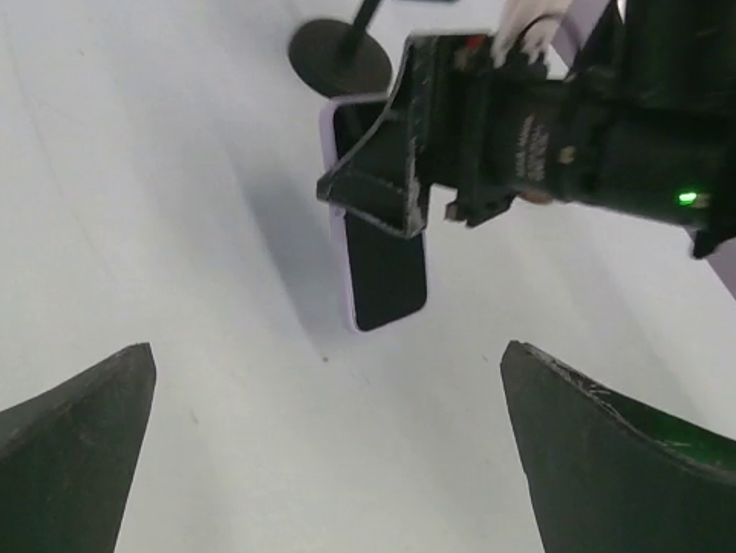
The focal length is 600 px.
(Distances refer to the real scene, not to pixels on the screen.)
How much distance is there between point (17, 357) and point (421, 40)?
0.951 ft

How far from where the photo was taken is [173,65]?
516 mm

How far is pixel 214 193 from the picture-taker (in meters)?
0.466

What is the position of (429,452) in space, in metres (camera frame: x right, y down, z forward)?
(0.044, 0.127, 0.434)

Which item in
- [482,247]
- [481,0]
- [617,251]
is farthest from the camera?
[481,0]

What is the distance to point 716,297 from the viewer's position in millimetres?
692

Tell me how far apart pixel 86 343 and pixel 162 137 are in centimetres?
18.8

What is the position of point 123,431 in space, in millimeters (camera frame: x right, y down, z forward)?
(-53, 33, 125)

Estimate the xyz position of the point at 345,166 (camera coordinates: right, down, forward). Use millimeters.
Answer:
(-14, -64, 347)

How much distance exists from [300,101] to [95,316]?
0.289 metres

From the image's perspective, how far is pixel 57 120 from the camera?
0.437 meters

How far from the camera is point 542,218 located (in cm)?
62.9

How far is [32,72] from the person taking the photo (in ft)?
1.472

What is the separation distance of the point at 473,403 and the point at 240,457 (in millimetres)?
191

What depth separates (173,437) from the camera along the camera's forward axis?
0.361 meters

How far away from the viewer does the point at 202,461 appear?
361 mm

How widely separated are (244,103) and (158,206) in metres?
0.145

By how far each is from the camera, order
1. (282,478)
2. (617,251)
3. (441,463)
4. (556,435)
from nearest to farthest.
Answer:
(556,435), (282,478), (441,463), (617,251)

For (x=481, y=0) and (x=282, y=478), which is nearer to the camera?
(x=282, y=478)

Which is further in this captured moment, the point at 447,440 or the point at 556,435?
the point at 447,440

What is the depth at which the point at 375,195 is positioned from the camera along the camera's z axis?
33.5 cm

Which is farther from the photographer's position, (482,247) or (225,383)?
(482,247)

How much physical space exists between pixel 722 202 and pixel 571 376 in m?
0.179
